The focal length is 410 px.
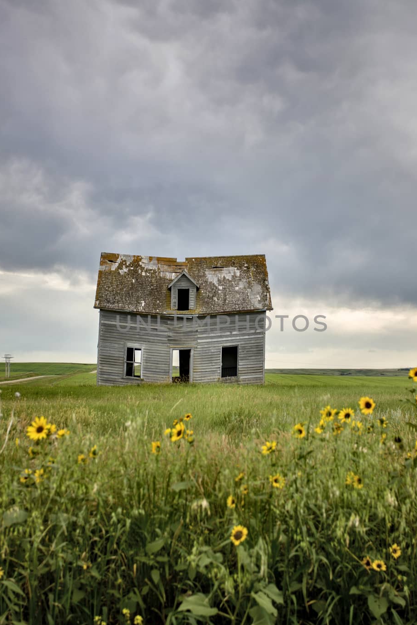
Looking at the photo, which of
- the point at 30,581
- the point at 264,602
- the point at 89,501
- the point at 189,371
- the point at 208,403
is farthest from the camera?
the point at 189,371

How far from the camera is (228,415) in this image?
887 centimetres

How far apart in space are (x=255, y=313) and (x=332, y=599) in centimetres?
2399

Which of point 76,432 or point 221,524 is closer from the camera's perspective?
point 221,524

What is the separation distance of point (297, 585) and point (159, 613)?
82cm

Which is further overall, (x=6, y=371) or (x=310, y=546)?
(x=6, y=371)

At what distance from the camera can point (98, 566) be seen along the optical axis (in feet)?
7.83

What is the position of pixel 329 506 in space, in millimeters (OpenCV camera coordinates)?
(805, 1288, 2656)

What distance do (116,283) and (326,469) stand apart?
25.1 m

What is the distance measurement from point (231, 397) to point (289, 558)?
10.3 metres

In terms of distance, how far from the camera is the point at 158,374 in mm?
25971

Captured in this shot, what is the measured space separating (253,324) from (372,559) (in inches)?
938

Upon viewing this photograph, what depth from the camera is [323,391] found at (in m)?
18.6

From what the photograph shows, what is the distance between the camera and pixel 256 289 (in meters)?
26.8

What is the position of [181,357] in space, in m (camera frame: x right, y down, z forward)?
(-1.98, 3.39, 30.23)

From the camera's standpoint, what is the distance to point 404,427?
4.89 m

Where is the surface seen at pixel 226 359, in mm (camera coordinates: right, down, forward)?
(1458, 3881, 33521)

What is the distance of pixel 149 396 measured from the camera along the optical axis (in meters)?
14.5

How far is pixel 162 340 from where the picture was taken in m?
26.2

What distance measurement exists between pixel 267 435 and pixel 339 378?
4723 centimetres

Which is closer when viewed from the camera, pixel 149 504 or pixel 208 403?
pixel 149 504

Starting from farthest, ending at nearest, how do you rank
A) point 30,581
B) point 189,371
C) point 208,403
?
point 189,371, point 208,403, point 30,581

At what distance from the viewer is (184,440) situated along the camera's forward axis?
3.50 meters
